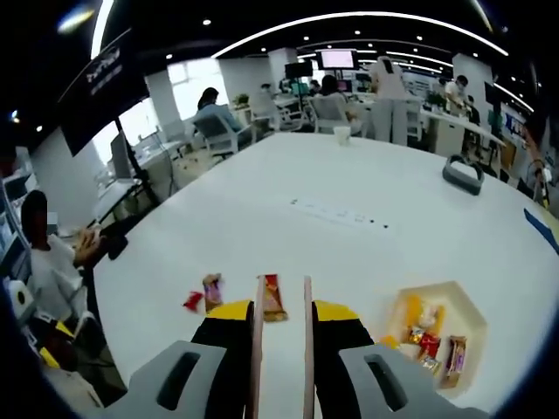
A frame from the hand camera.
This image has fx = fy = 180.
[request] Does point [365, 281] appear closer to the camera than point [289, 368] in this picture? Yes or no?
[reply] no
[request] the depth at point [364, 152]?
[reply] roughly 27.2in
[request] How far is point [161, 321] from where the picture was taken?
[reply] roughly 10.3in
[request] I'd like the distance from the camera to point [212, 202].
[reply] roughly 22.1in
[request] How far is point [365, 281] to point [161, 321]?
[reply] roughly 15.3in
